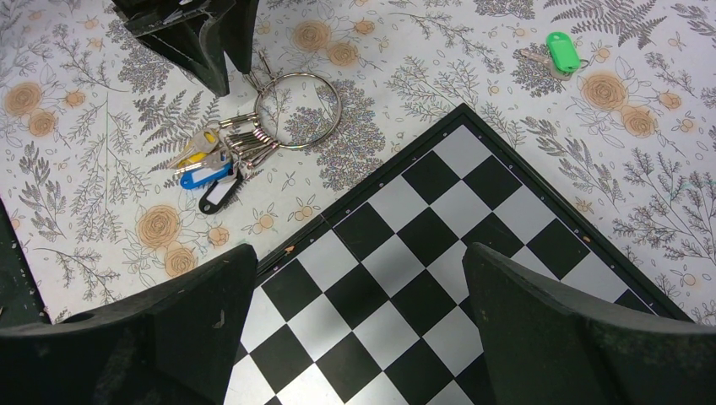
Suppose another picture is butted against this photo's right edge. Is the green-headed key at (560, 45) nearer that shared border than the opposite edge?
yes
Say someone nudges the green-headed key at (560, 45) straight away from the middle of the picture. Would it slide right or left?
right
